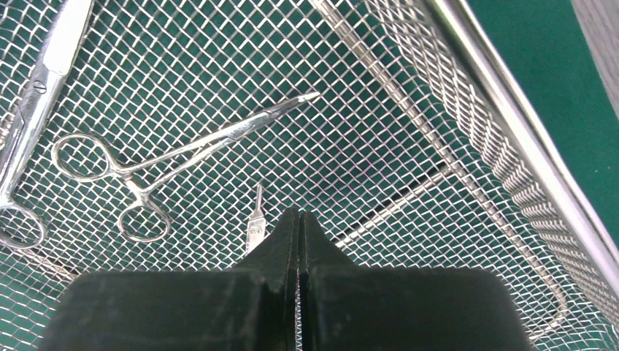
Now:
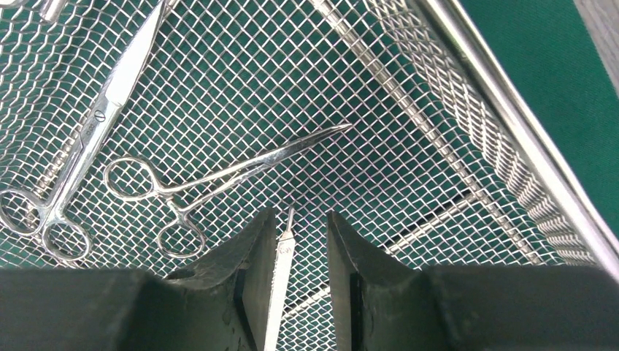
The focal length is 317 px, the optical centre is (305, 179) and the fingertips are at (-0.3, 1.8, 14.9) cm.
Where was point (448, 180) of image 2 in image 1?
[422, 153]
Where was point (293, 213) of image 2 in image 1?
[262, 191]
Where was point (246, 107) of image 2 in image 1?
[205, 75]
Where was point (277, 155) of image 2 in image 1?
[242, 128]
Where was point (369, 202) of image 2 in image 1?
[342, 177]
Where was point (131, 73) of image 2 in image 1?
[72, 36]
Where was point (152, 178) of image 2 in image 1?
[107, 157]
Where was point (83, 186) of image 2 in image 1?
[31, 167]
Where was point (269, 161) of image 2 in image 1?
[233, 135]
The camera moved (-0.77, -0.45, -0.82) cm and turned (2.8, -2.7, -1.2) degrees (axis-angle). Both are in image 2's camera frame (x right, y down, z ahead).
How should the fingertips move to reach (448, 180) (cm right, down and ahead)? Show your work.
In image 1: (422, 153)
Lens distortion: small
With the camera's turn undone = (422, 153) rotated by (-2.8, 2.7, 1.2) degrees = (439, 171)
Parallax in x = 439 - 448 = -9 px, too small to triangulate
Depth by eye ≈ 15.0 cm
Right of the camera = (x - centre x) · depth / focal length = (448 - 305) · 15.0 / 317 = 6.8 cm
Down from the camera = (y - centre y) · depth / focal length = (180 - 179) · 15.0 / 317 = 0.0 cm
Offset = (right, down, depth) - fingertips = (6.8, 0.0, 15.0) - (-0.3, 1.8, 14.9) = (7.1, -1.8, 0.1) cm
If I closed now, would that point be between the fingertips? no
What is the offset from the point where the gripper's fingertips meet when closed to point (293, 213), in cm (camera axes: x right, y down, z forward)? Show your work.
In image 1: (262, 191)
Lens distortion: small
With the camera's turn undone = (262, 191) rotated by (-2.8, 2.7, 1.2) degrees = (277, 206)
Parallax in x = 277 - 293 = -16 px
Pixels from centre = 277 - 305 = -28 px
Depth = (focal length · move right - pixels from centre · move ahead) / parallax = (317 · (-0.77) - (-28) · (-0.82)) / (-16) = (-244.09 - 22.96) / (-16) = -267.05 / (-16) = 16.7 cm
Right of the camera = (x - centre x) · depth / focal length = (293 - 305) · 16.7 / 317 = -0.6 cm
Down from the camera = (y - centre y) · depth / focal length = (213 - 179) · 16.7 / 317 = 1.8 cm
Offset = (right, down, depth) - fingertips = (-0.6, 1.8, 16.7) - (-0.3, 1.8, 14.9) = (-0.3, 0.0, 1.8) cm
If I closed now, would that point be between the fingertips? maybe
